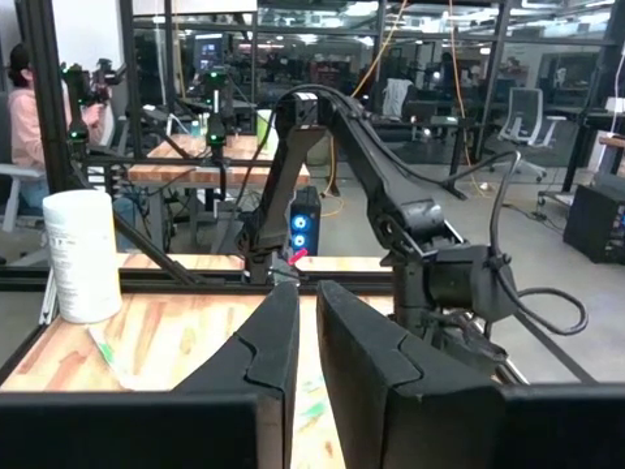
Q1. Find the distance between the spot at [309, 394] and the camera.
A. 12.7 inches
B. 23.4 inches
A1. B.

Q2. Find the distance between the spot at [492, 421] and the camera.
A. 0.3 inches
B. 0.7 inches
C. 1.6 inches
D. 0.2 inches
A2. C.

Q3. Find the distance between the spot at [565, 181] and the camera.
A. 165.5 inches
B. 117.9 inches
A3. A.

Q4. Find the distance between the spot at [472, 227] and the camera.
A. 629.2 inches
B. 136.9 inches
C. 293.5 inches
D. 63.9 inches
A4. B.

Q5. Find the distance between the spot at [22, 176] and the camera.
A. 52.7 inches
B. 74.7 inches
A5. B.

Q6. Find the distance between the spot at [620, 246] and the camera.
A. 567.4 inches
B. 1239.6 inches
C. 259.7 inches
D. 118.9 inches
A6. D.

